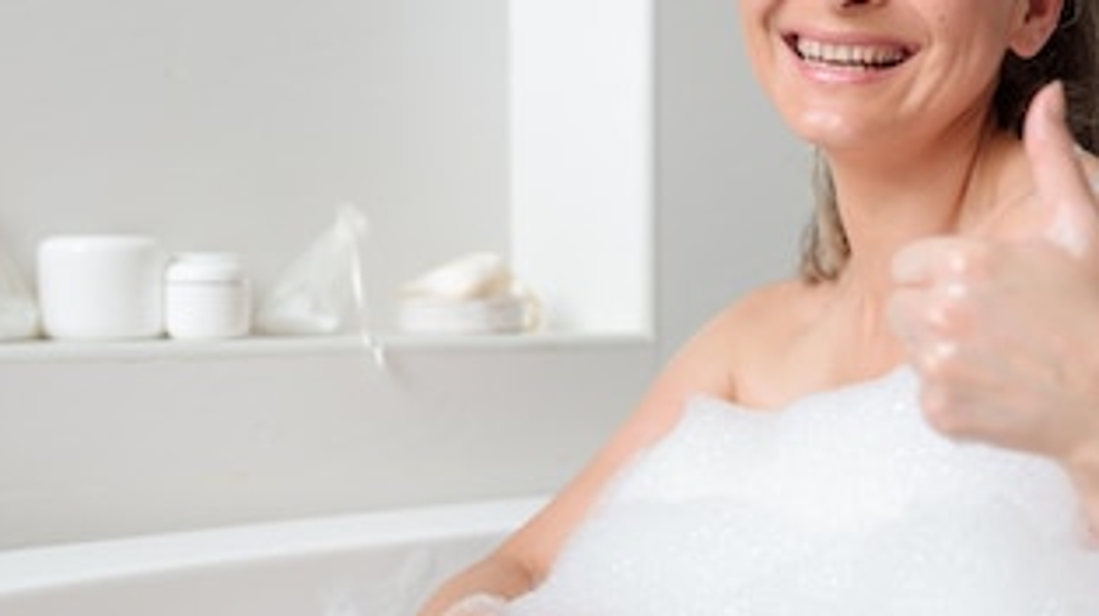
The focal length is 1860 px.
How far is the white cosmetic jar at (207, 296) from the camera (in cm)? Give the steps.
Opposite edges: (207, 252), (207, 340)
Real size ≈ 9.2 cm
Apparent size = 340 - 252 = 88 px
Distance = focal length × real size / apparent size = 1860 × 9.2 / 88 = 194.5 cm
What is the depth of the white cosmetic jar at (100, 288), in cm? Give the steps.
Opposite edges: (37, 288), (163, 288)
Real size ≈ 12.8 cm
Apparent size = 163 - 37 = 126 px
Distance = focal length × real size / apparent size = 1860 × 12.8 / 126 = 189.0 cm
